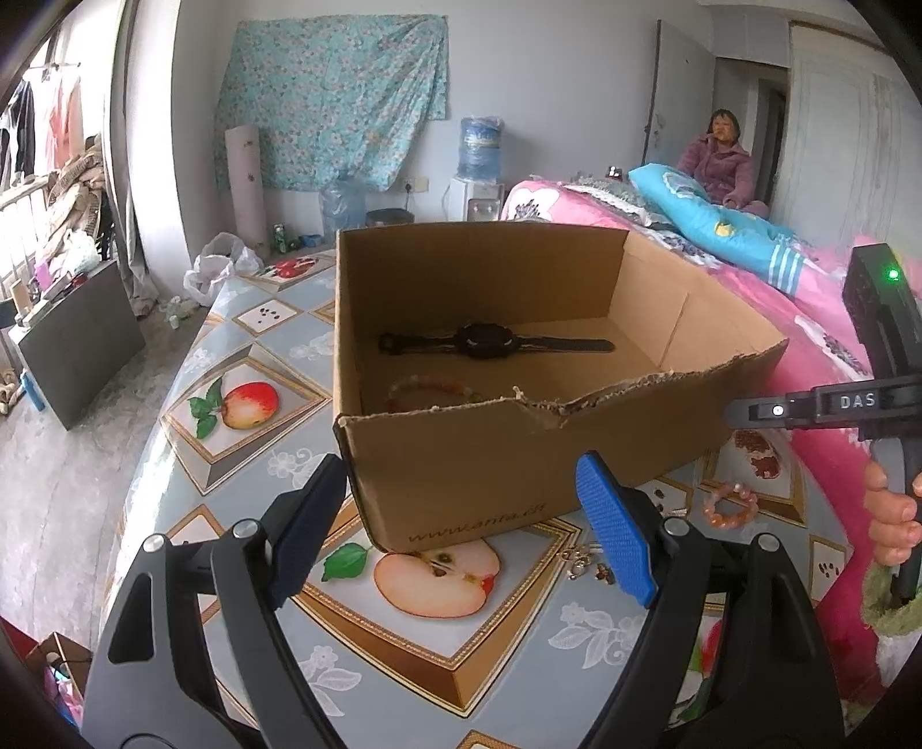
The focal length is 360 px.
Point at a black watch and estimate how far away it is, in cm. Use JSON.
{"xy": [490, 343], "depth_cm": 31.3}
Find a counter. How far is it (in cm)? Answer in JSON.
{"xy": [242, 461], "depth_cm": 20.9}
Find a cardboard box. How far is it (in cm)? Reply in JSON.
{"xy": [507, 369], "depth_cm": 31.0}
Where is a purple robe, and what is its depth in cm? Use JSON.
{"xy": [721, 162], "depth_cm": 133.7}
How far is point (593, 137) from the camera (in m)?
1.94
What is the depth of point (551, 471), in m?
0.15
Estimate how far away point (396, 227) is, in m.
0.27
